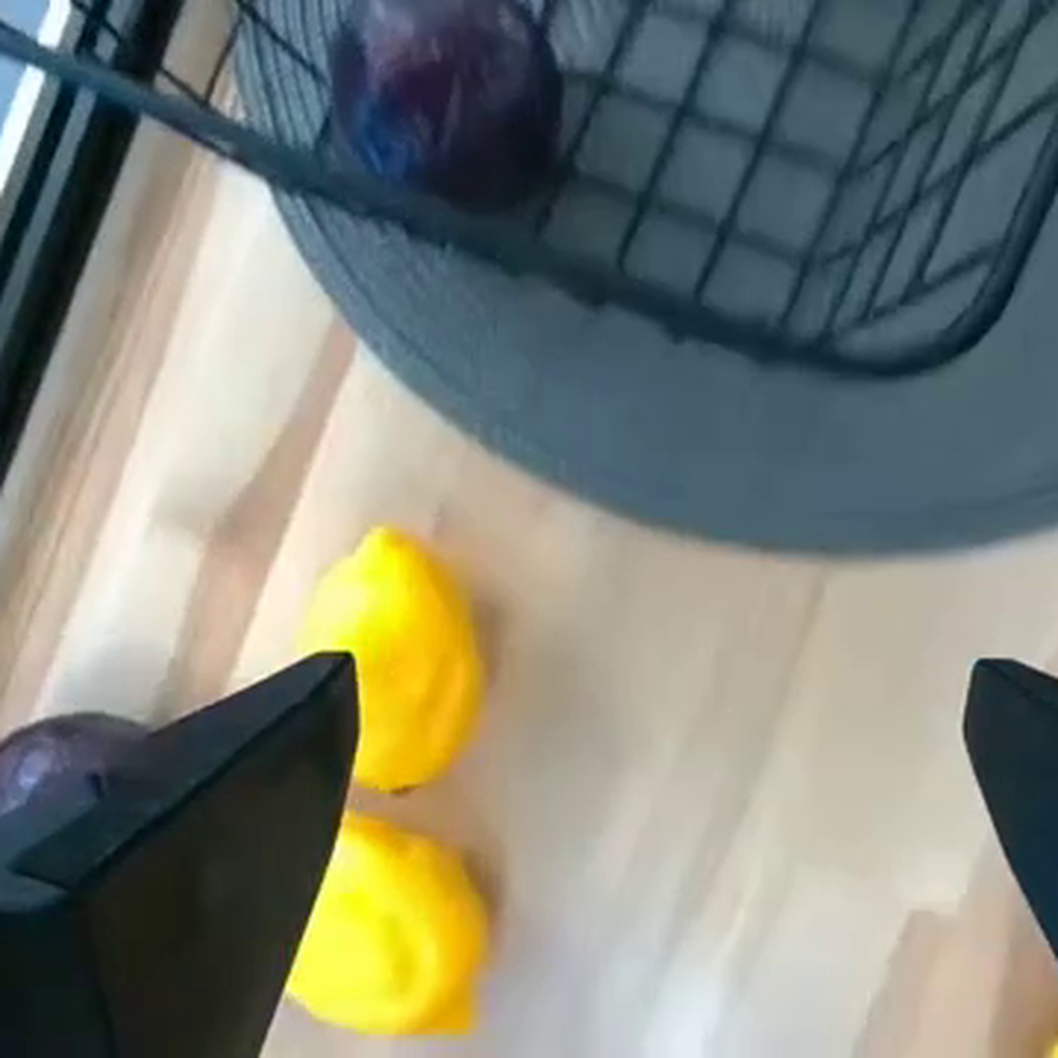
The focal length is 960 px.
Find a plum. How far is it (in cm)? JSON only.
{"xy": [445, 63], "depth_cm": 23.6}
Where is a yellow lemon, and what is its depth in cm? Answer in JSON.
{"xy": [392, 953], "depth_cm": 24.5}
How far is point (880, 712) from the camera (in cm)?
26.8
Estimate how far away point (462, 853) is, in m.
0.281
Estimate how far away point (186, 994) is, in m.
0.069
